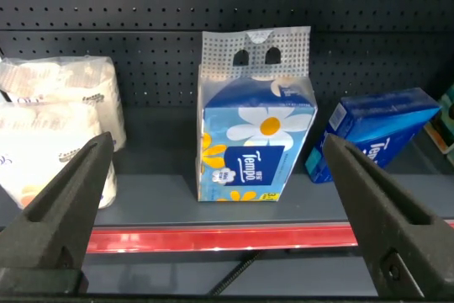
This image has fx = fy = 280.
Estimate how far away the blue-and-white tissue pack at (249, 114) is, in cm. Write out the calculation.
Actual size ≈ 13.7 cm
Edge pixels: (197, 114), (314, 114)
Apparent size = 314 − 197 = 117 px
Depth = focal length × actual size ÷ apparent size = 280 × 13.7 ÷ 117 = 32.8 cm
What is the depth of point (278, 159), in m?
0.380
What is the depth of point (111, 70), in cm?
44.7
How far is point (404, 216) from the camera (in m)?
0.085
